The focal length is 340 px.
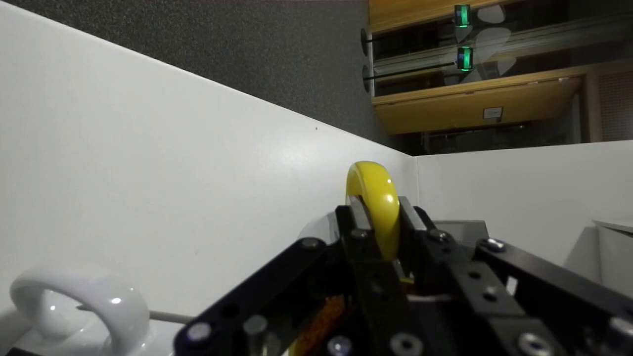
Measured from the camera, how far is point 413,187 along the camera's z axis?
1.41m

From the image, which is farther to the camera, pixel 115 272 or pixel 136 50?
pixel 136 50

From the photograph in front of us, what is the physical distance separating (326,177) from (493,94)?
403.3 cm

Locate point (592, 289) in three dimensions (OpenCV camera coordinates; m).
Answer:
(0.079, 0.031, 0.095)

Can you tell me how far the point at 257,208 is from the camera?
38.0cm

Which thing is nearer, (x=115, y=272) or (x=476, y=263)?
(x=476, y=263)

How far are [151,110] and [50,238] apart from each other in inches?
4.38

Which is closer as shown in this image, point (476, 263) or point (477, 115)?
point (476, 263)

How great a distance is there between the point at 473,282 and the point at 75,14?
4.537 ft

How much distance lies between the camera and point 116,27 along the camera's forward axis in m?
1.21

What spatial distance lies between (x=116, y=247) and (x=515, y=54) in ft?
14.48

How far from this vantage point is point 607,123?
10.678 feet

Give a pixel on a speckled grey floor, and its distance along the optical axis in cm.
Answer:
(248, 54), 191.9 cm

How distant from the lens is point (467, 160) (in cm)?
144.0

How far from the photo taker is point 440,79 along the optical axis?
429.1 centimetres

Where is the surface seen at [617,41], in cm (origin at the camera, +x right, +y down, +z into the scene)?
(311.8, -138.8, 344.9)

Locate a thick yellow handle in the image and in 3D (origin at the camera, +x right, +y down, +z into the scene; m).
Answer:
[384, 200], at (0.033, 0.010, 0.152)

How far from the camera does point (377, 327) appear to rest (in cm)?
7.5

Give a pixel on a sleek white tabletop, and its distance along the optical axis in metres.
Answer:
(173, 148), 0.274 metres

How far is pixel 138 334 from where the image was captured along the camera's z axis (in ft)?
0.48
